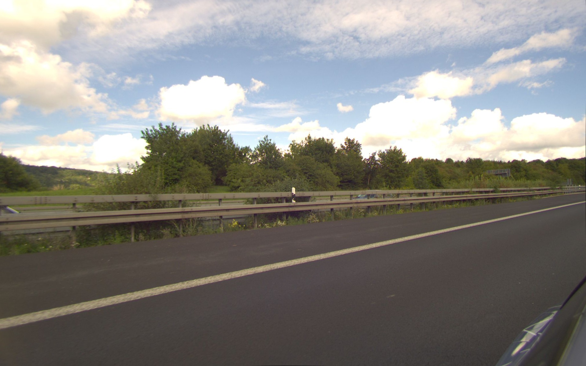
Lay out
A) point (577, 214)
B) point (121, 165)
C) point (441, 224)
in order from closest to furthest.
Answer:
point (121, 165) < point (441, 224) < point (577, 214)

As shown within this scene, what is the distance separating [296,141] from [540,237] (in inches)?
1740

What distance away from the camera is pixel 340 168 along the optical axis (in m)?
45.9

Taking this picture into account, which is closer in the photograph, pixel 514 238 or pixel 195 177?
pixel 514 238

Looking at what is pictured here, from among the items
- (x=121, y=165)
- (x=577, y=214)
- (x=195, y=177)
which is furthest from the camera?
(x=195, y=177)

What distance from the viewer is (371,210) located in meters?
16.0

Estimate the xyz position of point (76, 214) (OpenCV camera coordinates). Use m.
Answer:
(-5.04, 0.81, 7.20)

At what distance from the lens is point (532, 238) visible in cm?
806

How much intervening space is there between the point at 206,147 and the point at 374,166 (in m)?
26.1

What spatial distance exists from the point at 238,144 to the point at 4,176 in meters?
40.9

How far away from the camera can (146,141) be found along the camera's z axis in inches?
1304

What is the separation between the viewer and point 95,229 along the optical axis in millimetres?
7867

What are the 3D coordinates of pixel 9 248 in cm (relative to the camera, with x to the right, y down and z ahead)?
(-612, 145, 664)

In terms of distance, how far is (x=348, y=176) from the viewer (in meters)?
45.9

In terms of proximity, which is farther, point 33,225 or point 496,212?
point 496,212

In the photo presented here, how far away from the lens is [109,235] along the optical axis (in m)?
8.10

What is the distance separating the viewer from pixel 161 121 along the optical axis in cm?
3353

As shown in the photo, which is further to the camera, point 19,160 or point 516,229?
point 19,160

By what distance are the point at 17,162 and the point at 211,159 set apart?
4241 centimetres

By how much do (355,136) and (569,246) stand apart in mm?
45121

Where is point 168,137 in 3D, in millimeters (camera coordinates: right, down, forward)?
(-12835, -4351, 32306)

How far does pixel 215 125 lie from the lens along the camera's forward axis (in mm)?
45316

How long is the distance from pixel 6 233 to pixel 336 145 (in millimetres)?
44725
